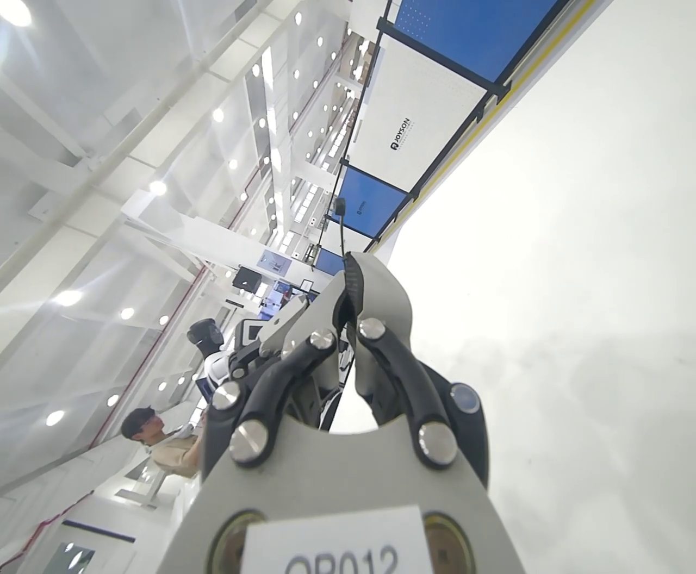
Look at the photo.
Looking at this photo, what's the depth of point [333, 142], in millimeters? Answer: 7011 millimeters.
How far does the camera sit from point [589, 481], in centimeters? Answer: 12.3 centimeters.
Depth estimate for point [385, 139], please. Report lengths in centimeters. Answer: 264.4 centimeters.
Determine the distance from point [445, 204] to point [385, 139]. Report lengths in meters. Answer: 2.555 meters.
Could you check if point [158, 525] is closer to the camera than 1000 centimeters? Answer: Yes.
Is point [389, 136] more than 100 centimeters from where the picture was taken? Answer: Yes.
